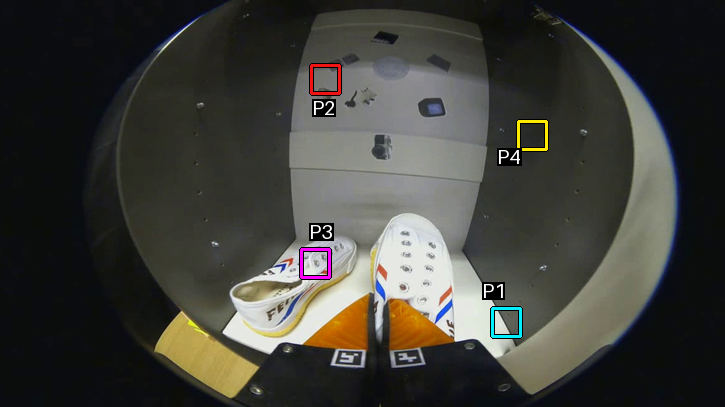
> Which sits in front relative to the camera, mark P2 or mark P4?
mark P4
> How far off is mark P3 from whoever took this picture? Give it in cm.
21.9
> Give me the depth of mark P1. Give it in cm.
16.3
